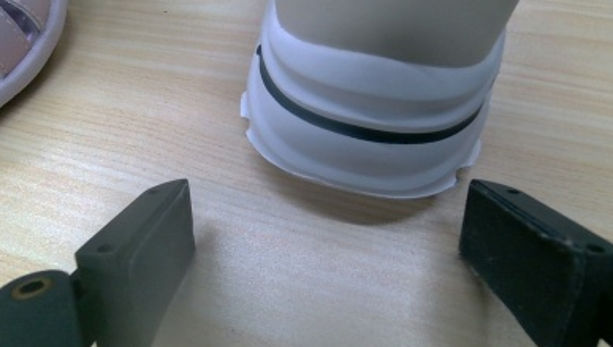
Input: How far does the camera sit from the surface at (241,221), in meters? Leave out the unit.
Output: 0.109
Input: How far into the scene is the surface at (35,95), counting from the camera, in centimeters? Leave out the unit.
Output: 13.1
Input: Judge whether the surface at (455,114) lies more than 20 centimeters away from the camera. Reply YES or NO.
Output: NO
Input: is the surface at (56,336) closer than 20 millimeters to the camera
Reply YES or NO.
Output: NO
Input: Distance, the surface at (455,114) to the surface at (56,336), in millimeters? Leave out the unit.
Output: 96
